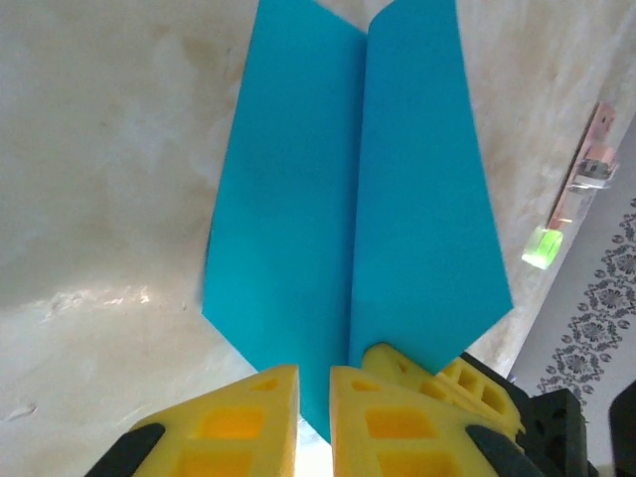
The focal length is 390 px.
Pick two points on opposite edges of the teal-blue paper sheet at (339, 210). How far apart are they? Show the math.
True size ≈ 8.4 cm
Opposite edges: (211, 235), (485, 183)
Apparent size = sqrt((485 - 211)^2 + (235 - 183)^2) = 279 px
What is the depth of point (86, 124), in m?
0.086
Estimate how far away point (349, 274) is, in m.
0.169
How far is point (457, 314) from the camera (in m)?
0.134
